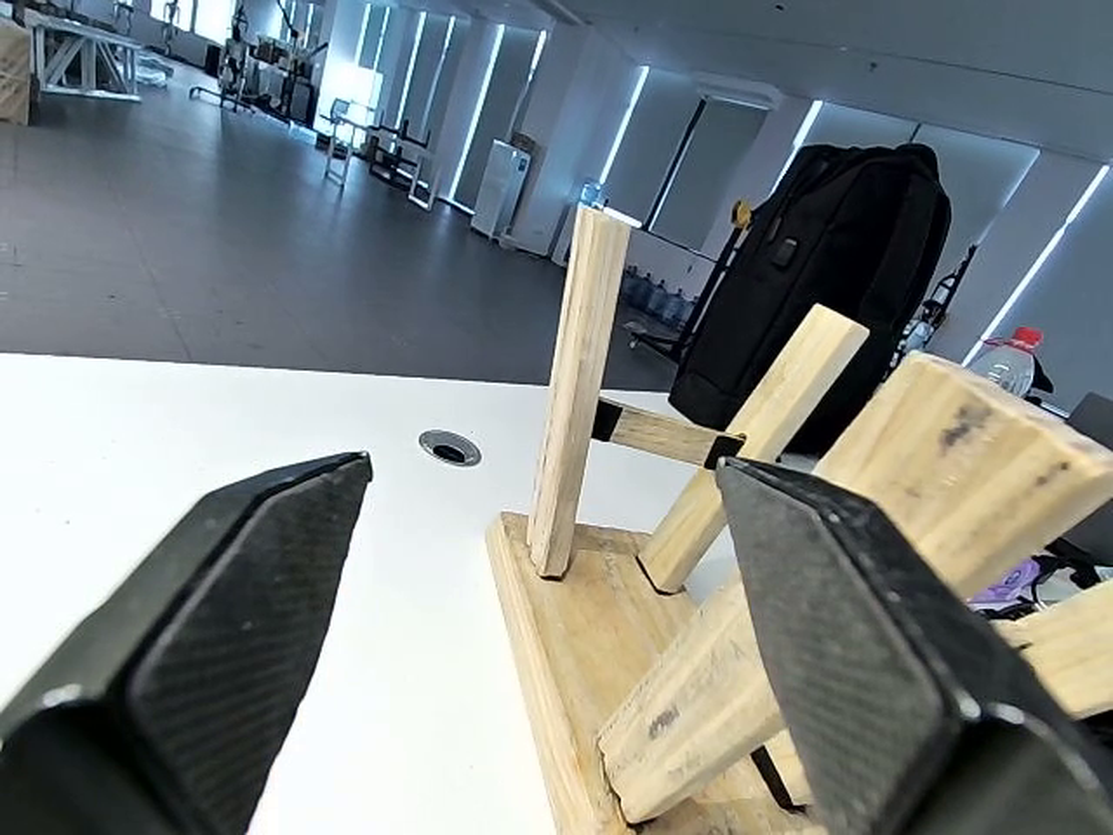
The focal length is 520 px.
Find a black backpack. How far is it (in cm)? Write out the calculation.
Pixel: (837, 261)
Opposite edges: (737, 248), (902, 330)
Span in the image = √((902 − 737)² + (330 − 248)²) = 184 px
Real span ≈ 26.1 cm
Distance = focal length × real span ÷ span in the image = 520 × 26.1 ÷ 184 = 73.8 cm
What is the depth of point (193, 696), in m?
0.054
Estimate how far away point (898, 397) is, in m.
0.142
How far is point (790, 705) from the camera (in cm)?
7.4
